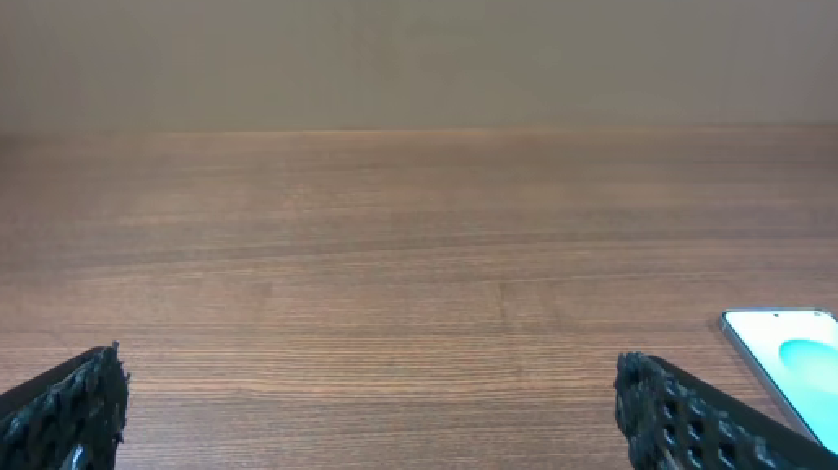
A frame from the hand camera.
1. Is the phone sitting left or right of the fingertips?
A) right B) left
A) right
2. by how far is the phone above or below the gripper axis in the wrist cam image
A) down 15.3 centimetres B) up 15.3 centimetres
A) down 15.3 centimetres
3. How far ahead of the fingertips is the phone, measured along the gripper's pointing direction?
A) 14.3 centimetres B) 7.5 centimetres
A) 14.3 centimetres
